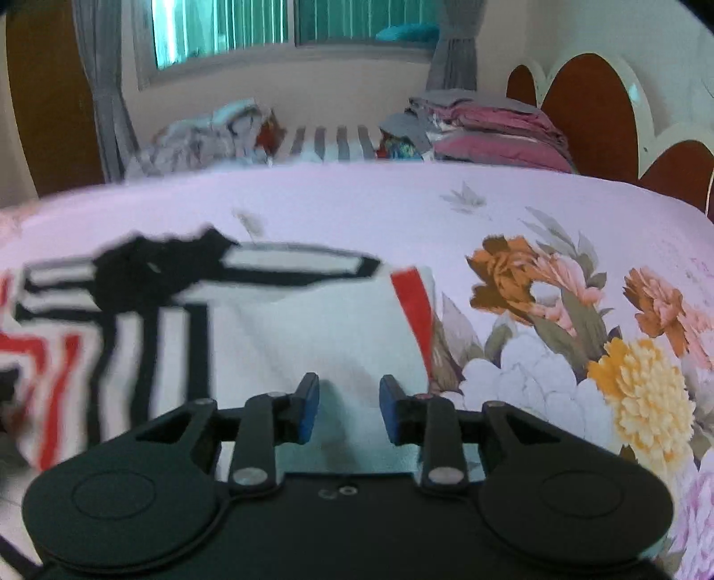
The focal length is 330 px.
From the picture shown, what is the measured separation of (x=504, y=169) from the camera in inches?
15.89

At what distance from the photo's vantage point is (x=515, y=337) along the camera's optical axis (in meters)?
0.206

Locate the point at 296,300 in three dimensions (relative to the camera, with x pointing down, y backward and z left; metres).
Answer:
(-0.002, -0.217, 0.036)

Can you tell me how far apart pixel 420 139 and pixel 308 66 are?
37.26 inches

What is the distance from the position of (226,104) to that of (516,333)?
1766mm

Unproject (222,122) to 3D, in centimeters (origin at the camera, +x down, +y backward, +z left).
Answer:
(-73.6, -112.7, 51.8)

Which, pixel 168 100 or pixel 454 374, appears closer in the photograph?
pixel 454 374

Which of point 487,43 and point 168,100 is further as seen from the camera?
point 168,100

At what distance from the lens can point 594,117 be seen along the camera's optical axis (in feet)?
2.560

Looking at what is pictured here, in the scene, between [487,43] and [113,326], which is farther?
[487,43]

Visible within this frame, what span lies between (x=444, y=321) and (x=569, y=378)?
96 millimetres

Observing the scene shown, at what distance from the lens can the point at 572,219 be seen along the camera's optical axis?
1.031ft

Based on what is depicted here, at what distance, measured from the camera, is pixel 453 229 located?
11.68 inches

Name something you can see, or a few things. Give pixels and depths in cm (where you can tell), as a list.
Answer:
- scalloped headboard [593,112]: 77.7 cm
- window [289,26]

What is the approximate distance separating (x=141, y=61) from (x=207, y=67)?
0.424m

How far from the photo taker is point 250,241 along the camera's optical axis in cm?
28.3

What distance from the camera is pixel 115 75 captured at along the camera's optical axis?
111.6 cm

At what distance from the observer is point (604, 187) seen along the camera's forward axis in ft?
1.253
